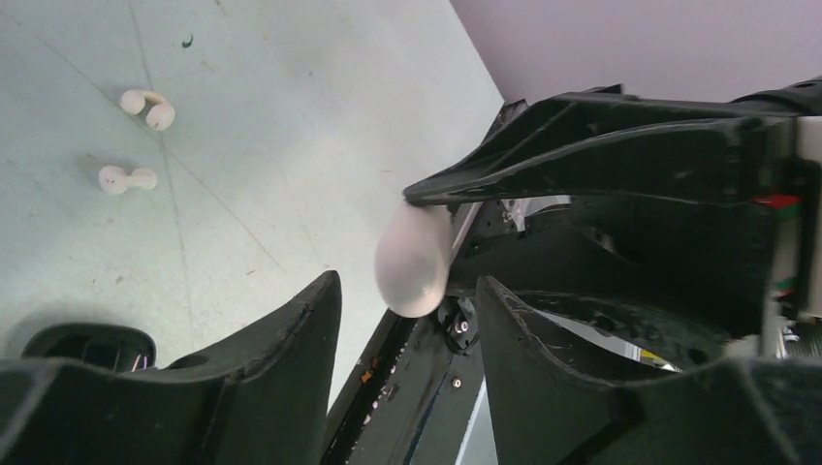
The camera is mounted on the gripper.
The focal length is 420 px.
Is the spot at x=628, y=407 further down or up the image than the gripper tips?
Down
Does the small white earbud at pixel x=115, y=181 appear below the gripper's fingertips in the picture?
No
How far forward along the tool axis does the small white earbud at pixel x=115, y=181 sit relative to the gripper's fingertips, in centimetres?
8.4 centimetres
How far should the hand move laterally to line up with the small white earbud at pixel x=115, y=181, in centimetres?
Left 15.9 centimetres
